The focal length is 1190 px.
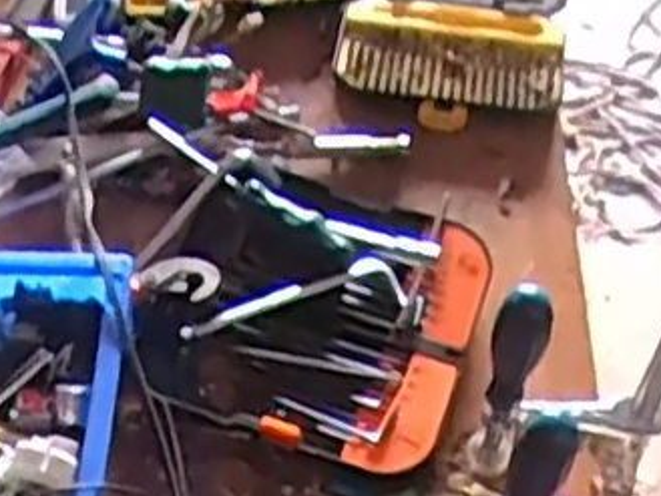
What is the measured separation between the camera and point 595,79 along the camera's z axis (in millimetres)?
2111

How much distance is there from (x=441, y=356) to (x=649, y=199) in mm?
1259

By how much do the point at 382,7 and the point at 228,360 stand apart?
1.170ft

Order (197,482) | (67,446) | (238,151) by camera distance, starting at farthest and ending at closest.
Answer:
(238,151), (197,482), (67,446)

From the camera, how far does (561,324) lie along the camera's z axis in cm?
86.5

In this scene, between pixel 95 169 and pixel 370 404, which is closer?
pixel 370 404

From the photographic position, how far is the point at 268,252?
880 mm

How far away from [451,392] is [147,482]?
0.212 metres

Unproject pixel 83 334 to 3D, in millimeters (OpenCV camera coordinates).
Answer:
(-163, 57, 785)

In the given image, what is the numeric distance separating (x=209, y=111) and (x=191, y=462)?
295 mm

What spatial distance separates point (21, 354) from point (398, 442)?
250 millimetres

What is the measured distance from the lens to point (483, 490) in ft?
2.605

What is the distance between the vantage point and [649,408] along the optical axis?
74.9 cm

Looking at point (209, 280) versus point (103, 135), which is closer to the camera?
point (209, 280)

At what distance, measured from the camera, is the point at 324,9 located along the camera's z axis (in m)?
1.063

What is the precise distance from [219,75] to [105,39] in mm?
99

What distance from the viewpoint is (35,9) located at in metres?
1.006

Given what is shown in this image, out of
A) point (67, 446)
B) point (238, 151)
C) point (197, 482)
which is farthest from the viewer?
point (238, 151)

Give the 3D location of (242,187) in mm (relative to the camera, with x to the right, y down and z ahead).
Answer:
(-66, -45, 888)

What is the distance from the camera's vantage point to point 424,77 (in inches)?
39.00

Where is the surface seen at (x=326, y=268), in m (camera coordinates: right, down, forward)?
(-0.003, 0.015, 0.876)

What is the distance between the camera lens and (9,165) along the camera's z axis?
0.912 m

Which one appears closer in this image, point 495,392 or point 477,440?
point 495,392
